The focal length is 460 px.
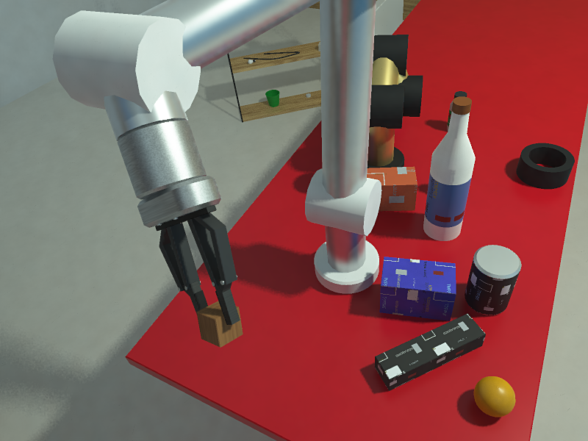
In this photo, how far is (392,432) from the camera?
2.274 ft

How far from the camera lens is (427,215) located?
940 mm

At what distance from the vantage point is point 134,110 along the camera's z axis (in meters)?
0.439

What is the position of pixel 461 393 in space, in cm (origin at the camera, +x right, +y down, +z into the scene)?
(26.2, 27.1, 72.4)

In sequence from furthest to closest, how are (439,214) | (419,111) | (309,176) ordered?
(309,176)
(419,111)
(439,214)

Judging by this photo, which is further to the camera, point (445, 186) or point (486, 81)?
point (486, 81)

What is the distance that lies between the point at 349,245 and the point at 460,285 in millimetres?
232

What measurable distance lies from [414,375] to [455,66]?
1085 millimetres

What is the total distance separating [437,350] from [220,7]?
587 millimetres

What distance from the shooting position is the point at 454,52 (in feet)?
5.044

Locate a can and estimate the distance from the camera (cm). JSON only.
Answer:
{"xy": [492, 279], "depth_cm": 75.0}

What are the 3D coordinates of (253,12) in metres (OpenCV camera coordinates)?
(-0.043, -0.221, 0.491)

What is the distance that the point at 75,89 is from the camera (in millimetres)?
461

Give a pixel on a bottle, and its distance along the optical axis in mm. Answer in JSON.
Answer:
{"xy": [450, 176], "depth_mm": 837}

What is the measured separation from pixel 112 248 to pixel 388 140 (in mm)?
1484

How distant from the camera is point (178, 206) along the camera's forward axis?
1.433 feet

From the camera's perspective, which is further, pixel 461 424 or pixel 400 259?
pixel 400 259

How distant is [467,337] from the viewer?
75.0cm

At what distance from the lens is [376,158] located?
3.538 feet

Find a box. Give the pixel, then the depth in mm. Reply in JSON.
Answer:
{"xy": [428, 351], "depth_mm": 740}
